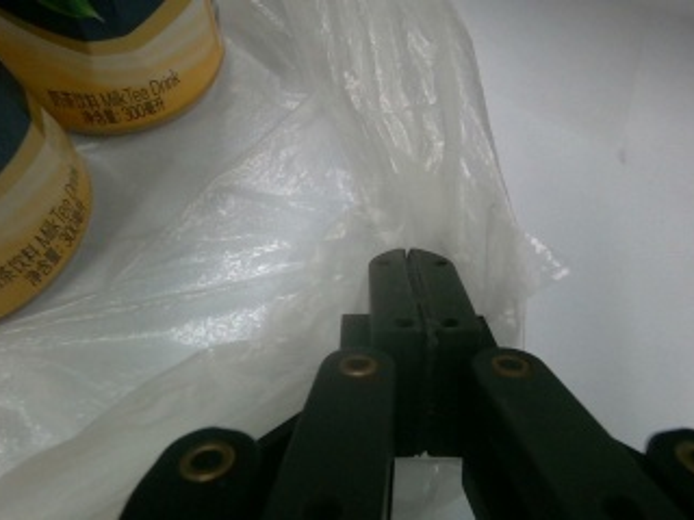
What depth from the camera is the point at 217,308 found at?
0.110m

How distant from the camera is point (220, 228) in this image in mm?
119

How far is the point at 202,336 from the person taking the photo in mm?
107

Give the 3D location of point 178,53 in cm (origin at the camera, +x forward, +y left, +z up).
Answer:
(11.8, 4.2, 5.2)

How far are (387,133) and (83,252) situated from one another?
0.078m

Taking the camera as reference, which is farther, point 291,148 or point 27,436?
point 291,148

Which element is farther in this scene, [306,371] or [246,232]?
[246,232]

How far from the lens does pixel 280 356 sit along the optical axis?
8.9cm

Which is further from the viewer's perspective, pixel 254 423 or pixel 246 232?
pixel 246 232

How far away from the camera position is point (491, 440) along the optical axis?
0.211 feet

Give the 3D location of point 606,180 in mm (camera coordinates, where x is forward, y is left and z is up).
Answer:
(136, -77, 23)

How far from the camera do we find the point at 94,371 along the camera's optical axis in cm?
10.1

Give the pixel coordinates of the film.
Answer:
(261, 250)

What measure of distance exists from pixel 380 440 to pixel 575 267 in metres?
0.089

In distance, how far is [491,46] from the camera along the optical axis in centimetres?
15.9

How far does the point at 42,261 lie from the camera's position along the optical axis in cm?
10.0

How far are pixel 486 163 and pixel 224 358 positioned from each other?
0.256 feet

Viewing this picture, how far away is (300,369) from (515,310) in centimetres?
4.7
